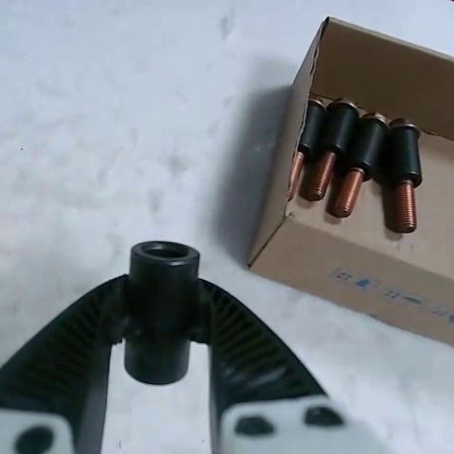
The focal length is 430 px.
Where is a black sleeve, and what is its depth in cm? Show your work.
Pixel: (161, 326)
Edges: (165, 241), (165, 384)
Size in the image = 384 - 241 = 143 px
Physical size ≈ 4.3 cm
Distance = focal length × physical size / size in the image = 430 × 4.3 / 143 = 12.9 cm
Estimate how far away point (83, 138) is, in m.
0.241
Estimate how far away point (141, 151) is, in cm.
24.2
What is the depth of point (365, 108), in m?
0.276
